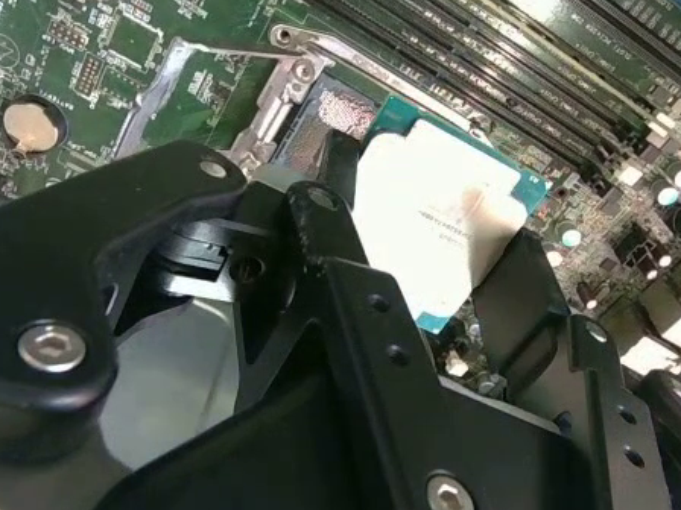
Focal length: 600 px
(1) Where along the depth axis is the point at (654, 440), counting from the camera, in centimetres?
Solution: That's 8.9 cm.
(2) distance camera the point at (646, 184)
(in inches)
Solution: 9.4 in from the camera.
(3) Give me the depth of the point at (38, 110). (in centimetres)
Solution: About 23.2 cm.
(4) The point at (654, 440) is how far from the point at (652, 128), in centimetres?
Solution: Estimated: 15.2 cm.
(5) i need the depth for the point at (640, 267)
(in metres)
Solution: Somewhere near 0.253 m.
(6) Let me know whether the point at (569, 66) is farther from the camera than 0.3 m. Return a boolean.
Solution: False
